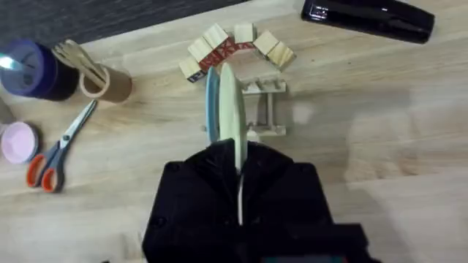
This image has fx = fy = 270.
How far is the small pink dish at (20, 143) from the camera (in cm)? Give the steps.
Physical size ≈ 8.0 cm
Edge pixels: (19, 122), (19, 163)
Size in the image = 163 - 122 = 41 px
Distance from the camera = focal length · physical size / size in the image = 270 · 8.0 / 41 = 52.7 cm
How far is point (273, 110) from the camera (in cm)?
42.9
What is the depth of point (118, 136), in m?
0.489
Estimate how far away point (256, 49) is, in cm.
43.9
